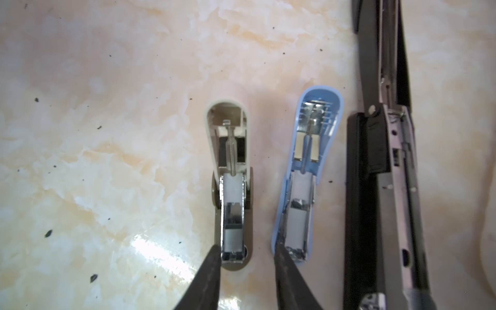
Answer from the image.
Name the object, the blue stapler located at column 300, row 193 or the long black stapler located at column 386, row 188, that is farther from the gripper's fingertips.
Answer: The long black stapler.
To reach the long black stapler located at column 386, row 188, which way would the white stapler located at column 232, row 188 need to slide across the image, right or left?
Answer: Right.
